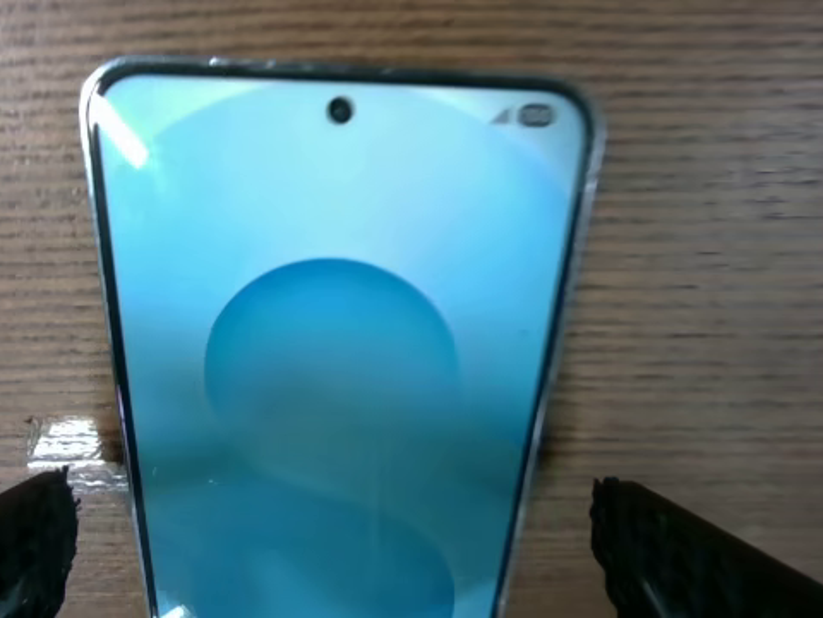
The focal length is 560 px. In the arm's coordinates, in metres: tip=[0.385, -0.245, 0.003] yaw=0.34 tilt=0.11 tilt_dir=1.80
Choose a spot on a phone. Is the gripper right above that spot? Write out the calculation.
Phone: at (342, 206)
Going straight down, the gripper lands at: (340, 487)
Offset right in the picture ≈ 0.000 m
Offset up in the picture ≈ 0.051 m
Picture right, in the arm's axes = (cos(yaw), sin(yaw)) = (cos(0.34), sin(0.34)) = (0.943, 0.333)
Picture up, in the arm's axes = (-sin(yaw), cos(yaw)) = (-0.333, 0.943)
Move = offset right × picture right + offset up × picture up = 0.000 × (0.943, 0.333) + 0.051 × (-0.333, 0.943) = (-0.017, 0.048) m
Target = tip + move = (0.385, -0.245) + (-0.017, 0.048) = (0.368, -0.197) m
Length of the move = √((-0.017)² + 0.048²) = 0.051 m
Lined up (within 0.02 m)? 0.051 ≥ 0.02, so no
